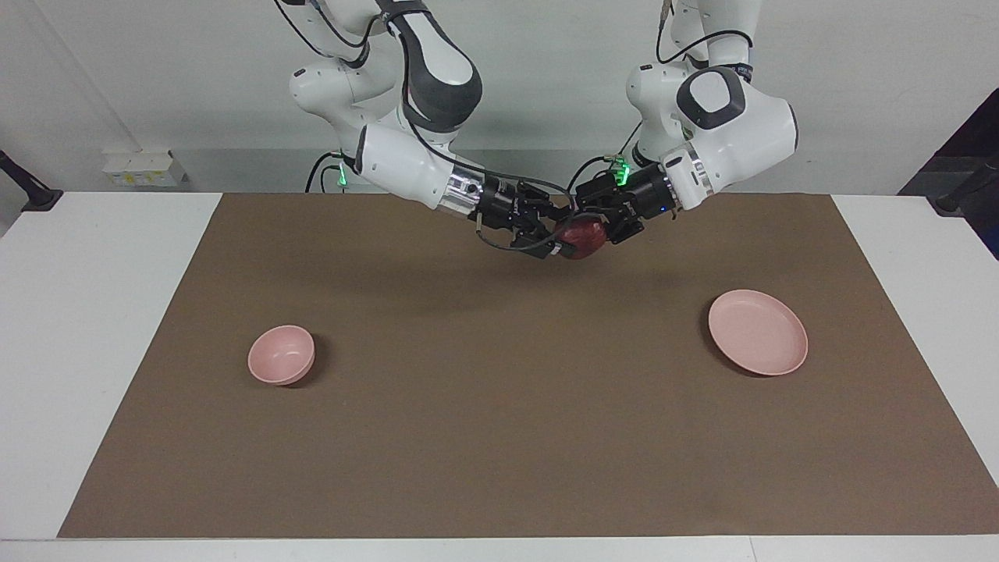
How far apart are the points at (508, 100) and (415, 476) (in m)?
1.378
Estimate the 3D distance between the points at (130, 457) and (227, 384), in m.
0.184
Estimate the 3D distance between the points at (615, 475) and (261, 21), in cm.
163.8
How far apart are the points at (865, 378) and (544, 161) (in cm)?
136.1
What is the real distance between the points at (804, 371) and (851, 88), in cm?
135.3
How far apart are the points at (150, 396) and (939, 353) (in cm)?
157.2
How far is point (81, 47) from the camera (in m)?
1.545
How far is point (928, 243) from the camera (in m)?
1.169
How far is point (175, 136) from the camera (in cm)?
184.1
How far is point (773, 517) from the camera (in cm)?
79.6
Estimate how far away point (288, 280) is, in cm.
107.2
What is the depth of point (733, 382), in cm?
93.8
